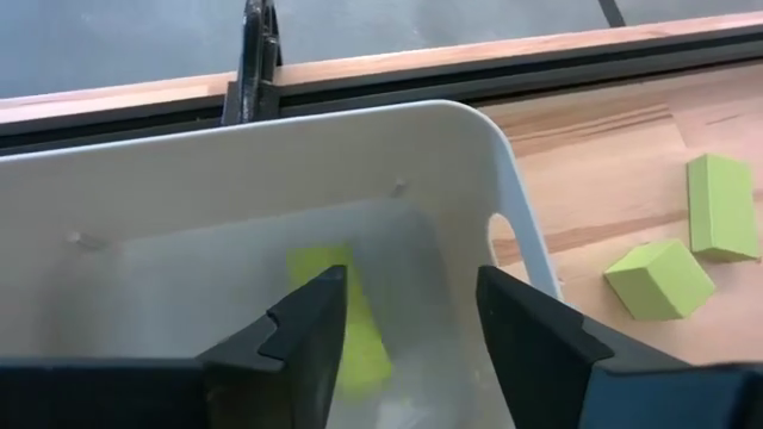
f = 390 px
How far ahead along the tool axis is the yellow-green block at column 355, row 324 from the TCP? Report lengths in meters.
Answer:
0.054 m
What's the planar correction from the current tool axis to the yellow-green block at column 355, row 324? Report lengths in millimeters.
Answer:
23 mm to the left, 52 mm down
